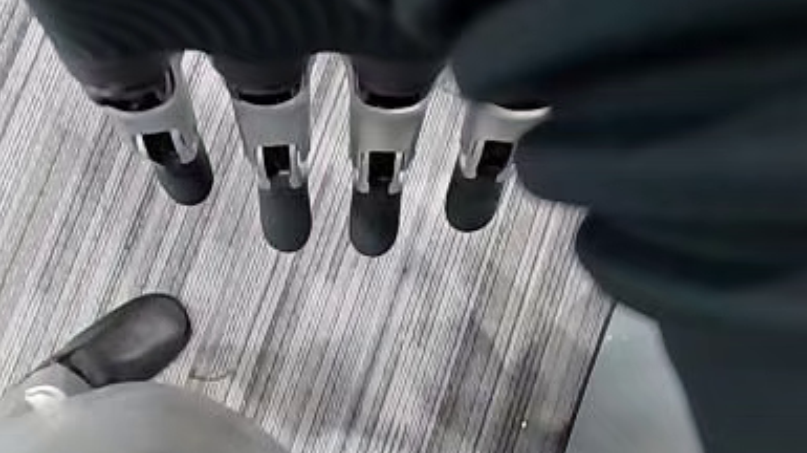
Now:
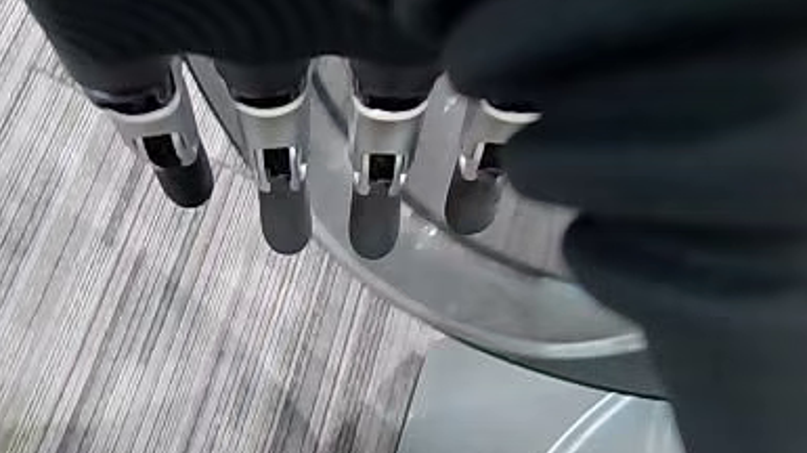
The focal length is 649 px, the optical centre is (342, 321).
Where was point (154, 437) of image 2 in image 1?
[341, 352]
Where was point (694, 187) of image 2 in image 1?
on the gripper
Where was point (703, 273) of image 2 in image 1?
on the gripper
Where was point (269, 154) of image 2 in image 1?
on the gripper
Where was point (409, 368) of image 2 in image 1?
hidden
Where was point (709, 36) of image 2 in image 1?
on the gripper
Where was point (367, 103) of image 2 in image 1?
on the gripper
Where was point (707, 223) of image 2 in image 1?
on the gripper
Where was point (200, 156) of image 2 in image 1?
on the gripper
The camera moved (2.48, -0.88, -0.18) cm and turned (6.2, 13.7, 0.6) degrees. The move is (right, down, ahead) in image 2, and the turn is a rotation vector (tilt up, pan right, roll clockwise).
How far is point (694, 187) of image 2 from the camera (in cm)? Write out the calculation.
Match in image 1: it moves with the camera, so can't triangulate
Estimated depth: about 5.0 cm
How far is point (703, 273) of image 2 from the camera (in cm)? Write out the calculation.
Match in image 1: it moves with the camera, so can't triangulate
Estimated depth: about 5.4 cm
